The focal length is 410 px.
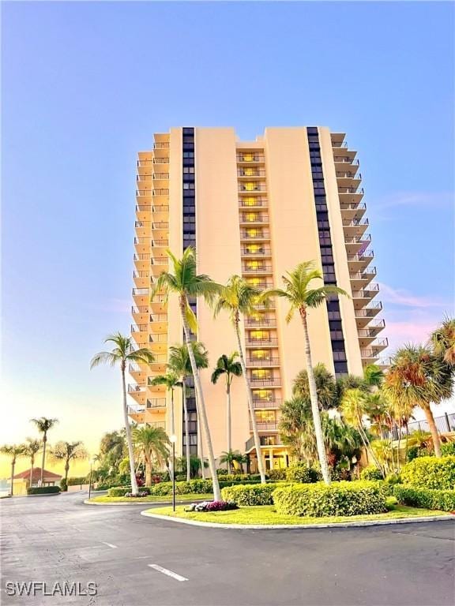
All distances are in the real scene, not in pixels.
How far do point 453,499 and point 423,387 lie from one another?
512cm

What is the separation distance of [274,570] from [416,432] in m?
20.8

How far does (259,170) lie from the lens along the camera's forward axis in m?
64.8

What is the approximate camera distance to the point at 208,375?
52188 millimetres

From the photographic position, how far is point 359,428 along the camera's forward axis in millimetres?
27328

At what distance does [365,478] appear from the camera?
25250 mm

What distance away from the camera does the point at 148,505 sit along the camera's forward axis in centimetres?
2964

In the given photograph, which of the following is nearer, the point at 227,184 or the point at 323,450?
the point at 323,450

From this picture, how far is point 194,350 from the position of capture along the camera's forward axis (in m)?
43.8

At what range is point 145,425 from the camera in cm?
4622

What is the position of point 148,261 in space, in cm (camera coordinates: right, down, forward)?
(-1301, -687, 6781)

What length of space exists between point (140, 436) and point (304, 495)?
30097mm

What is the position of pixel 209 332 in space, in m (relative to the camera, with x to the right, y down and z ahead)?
(-2.34, 3.90, 53.97)

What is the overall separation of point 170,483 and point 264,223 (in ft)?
125

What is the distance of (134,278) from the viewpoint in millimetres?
65938

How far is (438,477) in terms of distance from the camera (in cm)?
1714

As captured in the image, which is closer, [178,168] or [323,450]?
[323,450]

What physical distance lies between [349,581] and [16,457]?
8132 centimetres

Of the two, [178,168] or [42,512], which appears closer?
[42,512]

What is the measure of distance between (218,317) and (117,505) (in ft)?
92.3

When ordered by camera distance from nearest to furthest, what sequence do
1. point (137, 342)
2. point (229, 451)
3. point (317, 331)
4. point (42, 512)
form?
point (42, 512)
point (229, 451)
point (317, 331)
point (137, 342)

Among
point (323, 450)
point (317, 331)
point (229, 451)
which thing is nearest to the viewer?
point (323, 450)

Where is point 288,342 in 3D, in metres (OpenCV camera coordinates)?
(7.91, 5.05, 52.94)
